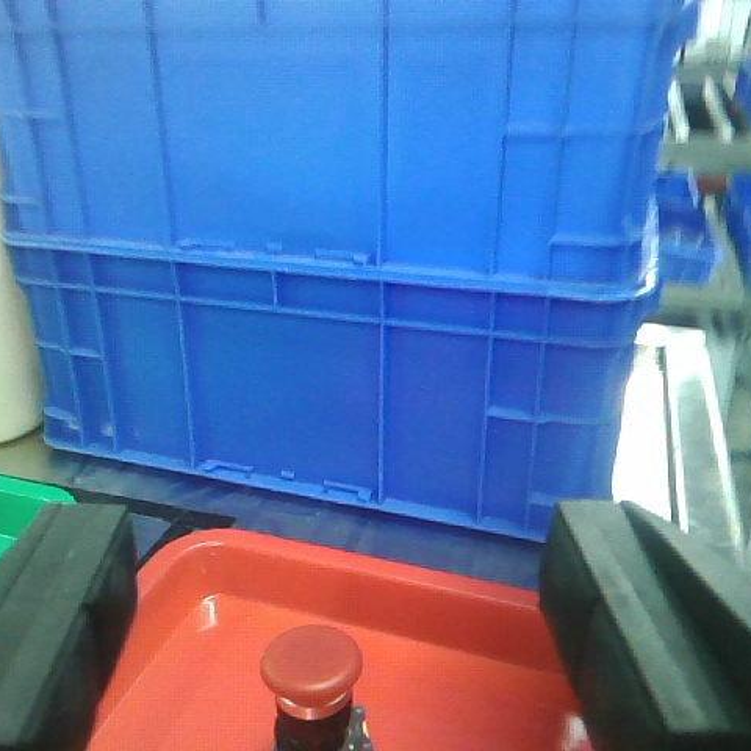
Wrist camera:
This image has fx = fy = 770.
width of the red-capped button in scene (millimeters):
35
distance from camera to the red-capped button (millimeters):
288
